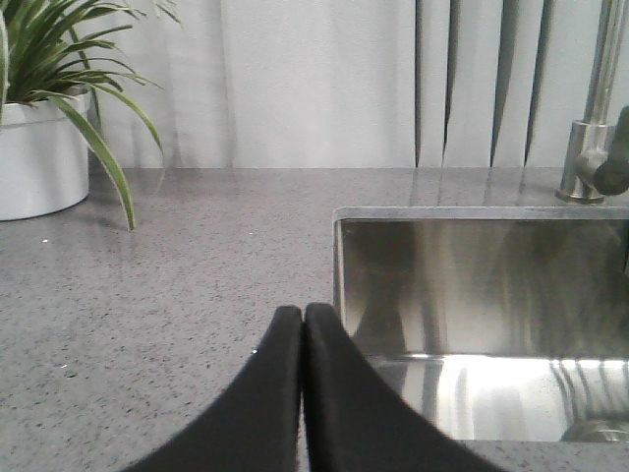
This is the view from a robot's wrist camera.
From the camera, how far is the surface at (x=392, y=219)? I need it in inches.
21.3 inches

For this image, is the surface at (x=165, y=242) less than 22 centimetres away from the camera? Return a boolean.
False

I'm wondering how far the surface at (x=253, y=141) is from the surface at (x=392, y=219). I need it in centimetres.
25.0 centimetres

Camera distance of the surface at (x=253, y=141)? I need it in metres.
0.687 metres

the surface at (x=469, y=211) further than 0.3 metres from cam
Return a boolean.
True

